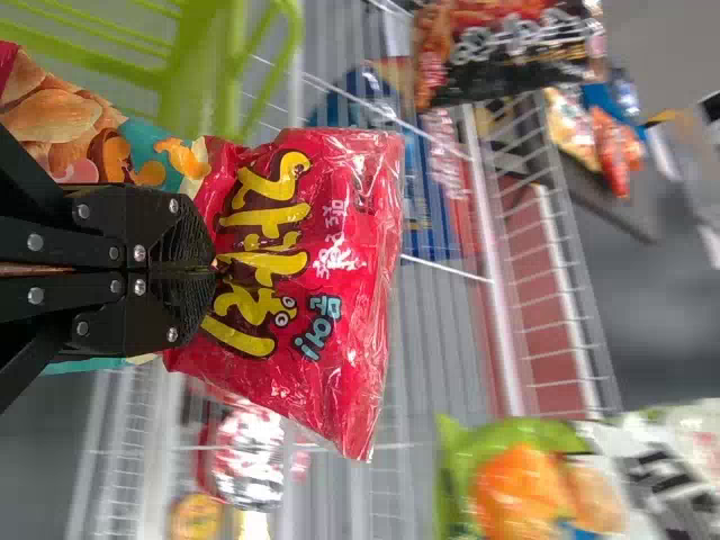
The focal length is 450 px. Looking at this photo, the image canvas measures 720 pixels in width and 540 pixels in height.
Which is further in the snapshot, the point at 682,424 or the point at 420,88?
the point at 420,88

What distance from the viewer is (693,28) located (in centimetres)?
163.6

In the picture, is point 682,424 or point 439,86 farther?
point 439,86

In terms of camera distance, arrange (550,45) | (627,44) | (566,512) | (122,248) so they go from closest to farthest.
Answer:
(122,248)
(566,512)
(550,45)
(627,44)

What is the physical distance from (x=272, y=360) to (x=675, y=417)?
12.15 inches

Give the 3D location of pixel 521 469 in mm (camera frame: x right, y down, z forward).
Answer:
(111, 144, 313)

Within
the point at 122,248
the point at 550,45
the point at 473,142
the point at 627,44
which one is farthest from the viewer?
the point at 627,44

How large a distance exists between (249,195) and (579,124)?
1.28 m

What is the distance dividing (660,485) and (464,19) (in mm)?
469

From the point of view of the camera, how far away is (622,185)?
1.32 m

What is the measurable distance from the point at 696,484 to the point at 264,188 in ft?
1.11

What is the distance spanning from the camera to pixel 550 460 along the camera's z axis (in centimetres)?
31.6

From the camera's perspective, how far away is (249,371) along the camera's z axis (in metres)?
0.18

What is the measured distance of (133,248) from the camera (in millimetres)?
124

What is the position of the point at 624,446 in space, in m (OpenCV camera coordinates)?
(0.185, 0.127, 0.312)

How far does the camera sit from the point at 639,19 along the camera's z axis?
1.60m

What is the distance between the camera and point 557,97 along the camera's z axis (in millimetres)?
1215

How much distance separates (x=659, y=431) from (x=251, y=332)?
30.6 centimetres

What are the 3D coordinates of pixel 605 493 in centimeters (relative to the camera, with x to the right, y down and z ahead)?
(16.4, 15.4, 29.9)

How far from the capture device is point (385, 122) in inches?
20.73

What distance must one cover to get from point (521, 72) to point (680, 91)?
6.571 feet

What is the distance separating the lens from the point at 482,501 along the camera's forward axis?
313mm

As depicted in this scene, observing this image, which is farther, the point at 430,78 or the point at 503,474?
the point at 430,78
